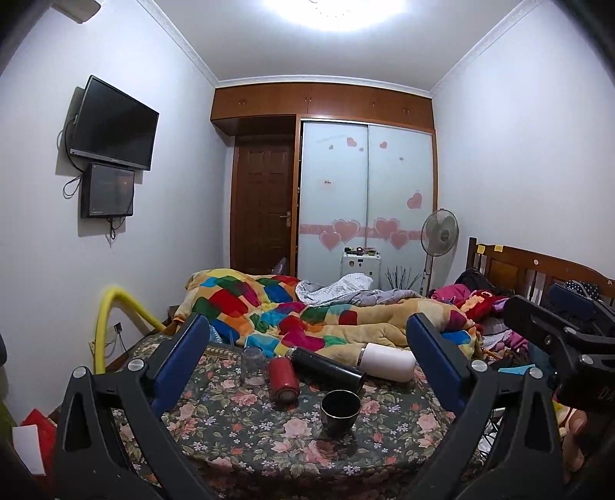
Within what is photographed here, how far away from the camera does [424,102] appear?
2.154 metres

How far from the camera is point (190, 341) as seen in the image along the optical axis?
96 mm

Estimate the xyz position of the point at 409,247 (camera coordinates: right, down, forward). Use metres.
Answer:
(1.096, -0.003, 2.382)

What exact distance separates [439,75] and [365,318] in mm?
2469

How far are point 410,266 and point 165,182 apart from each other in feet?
8.223

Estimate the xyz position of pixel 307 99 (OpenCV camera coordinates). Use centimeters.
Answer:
(-0.3, -160.3, 220.9)

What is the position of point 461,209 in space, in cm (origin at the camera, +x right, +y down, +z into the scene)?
(141.1, -35.0, 183.4)

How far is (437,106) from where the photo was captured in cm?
203.9

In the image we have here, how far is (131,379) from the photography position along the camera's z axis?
0.059 metres

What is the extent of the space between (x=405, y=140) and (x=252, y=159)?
1936 mm

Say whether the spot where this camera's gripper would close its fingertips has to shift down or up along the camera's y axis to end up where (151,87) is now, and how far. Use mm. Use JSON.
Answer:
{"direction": "up", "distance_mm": 1212}

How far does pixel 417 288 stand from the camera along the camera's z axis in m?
2.233

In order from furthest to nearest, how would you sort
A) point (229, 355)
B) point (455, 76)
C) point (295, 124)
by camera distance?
point (295, 124), point (455, 76), point (229, 355)

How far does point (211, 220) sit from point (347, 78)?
2.297 meters

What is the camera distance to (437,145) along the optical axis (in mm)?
2196

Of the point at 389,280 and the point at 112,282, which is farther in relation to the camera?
the point at 389,280

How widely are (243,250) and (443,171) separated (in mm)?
2638

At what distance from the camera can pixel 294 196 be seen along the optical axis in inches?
92.90

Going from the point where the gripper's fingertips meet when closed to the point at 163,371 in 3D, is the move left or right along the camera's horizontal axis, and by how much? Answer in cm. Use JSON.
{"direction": "left", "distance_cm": 5.7}

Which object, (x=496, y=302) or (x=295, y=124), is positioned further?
(x=295, y=124)

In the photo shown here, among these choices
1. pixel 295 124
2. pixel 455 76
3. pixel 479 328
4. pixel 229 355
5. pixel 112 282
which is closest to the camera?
pixel 229 355

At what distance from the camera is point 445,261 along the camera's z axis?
83.21 inches

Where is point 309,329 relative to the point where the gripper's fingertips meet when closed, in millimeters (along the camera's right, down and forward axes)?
(7, 307, 821)

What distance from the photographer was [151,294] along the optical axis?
4.902 feet

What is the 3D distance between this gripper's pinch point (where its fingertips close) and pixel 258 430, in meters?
0.404

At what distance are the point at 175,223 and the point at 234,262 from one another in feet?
4.404

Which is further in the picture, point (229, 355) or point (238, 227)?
point (238, 227)
